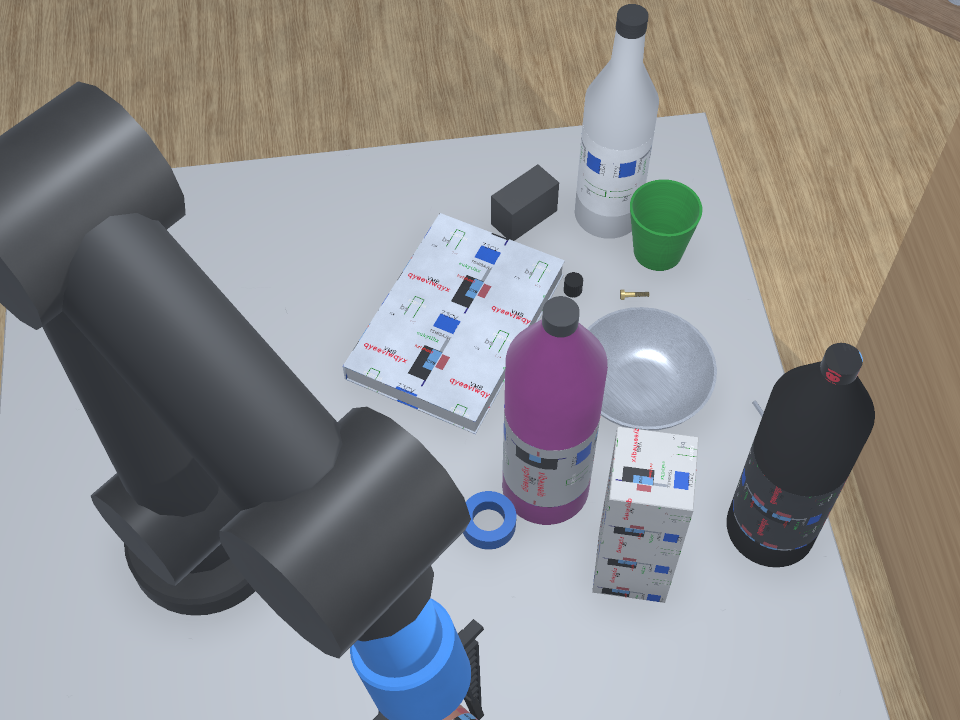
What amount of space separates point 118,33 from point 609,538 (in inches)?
79.91

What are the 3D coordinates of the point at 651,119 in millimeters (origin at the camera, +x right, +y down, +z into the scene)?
(175, -246, 1351)

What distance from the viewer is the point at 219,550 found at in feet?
4.03

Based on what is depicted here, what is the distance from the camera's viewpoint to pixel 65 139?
807mm

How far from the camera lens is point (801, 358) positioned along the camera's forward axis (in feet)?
7.72

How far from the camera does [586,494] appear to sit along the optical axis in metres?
1.30

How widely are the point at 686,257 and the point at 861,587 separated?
0.88 meters

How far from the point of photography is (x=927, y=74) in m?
2.72

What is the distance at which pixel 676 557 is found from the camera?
117.4cm

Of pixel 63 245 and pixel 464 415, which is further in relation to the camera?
pixel 464 415

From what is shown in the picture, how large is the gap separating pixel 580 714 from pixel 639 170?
22.41 inches

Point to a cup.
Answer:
(664, 217)

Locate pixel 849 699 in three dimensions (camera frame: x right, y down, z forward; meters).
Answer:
(0.340, 0.312, 1.215)

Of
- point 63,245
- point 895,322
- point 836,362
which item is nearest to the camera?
point 63,245

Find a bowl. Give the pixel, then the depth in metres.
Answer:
[653,368], 1.401 metres

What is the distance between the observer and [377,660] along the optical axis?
0.92 m

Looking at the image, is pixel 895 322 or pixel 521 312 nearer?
pixel 521 312

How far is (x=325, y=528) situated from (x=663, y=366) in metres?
0.68

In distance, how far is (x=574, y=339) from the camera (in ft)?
3.56
